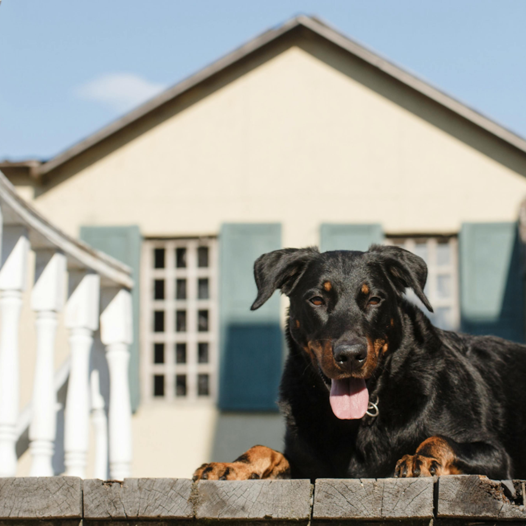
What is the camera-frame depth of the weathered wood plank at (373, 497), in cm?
223.0
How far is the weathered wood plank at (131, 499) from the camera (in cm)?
226.8
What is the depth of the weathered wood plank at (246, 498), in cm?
227.5
